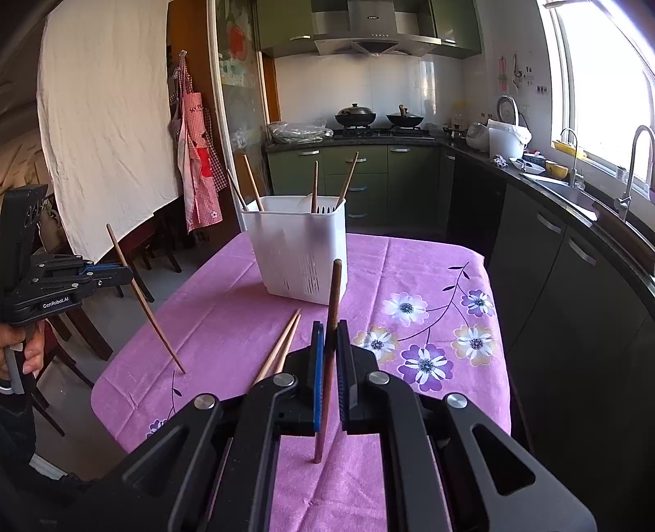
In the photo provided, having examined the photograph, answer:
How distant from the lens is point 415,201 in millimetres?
1807

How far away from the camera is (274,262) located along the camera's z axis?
379 mm

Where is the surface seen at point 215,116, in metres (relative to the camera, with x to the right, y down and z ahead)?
(-0.567, -0.794, 1.036)

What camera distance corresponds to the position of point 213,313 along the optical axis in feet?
1.320

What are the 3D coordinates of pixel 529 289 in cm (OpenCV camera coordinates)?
(76.5, 7.3, 71.2)

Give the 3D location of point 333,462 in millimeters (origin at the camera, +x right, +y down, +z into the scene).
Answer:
(8, 194, 200)

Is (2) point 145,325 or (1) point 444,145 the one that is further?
(1) point 444,145

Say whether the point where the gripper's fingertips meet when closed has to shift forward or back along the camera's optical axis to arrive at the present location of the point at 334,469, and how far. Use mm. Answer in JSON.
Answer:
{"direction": "forward", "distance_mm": 64}

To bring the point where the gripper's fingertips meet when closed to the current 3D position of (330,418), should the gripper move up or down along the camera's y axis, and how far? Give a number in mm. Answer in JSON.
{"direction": "down", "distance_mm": 127}

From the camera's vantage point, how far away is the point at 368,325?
0.354 m

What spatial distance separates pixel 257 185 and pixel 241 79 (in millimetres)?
771

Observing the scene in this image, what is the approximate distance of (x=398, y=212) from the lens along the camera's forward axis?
1884 millimetres

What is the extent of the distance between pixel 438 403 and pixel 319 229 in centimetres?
26.4

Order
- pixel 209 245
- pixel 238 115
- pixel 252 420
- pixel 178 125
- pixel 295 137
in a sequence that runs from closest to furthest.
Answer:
pixel 252 420 → pixel 178 125 → pixel 238 115 → pixel 295 137 → pixel 209 245

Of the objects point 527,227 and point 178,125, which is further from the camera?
point 178,125

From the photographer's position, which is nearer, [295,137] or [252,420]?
[252,420]

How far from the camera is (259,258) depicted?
15.16 inches

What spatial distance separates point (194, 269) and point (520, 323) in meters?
2.164

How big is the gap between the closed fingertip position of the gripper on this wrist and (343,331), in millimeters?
21

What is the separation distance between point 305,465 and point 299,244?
0.272 metres

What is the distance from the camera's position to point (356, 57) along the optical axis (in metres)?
1.591

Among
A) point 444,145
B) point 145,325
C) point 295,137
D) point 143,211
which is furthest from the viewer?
point 295,137

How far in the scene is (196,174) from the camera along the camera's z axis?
114.6cm

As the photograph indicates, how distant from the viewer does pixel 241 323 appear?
37.8 centimetres

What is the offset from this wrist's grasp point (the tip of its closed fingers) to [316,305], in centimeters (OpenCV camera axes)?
(-1.5, 2.0, 26.9)

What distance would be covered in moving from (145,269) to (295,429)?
2.565 meters

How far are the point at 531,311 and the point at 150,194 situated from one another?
1.721m
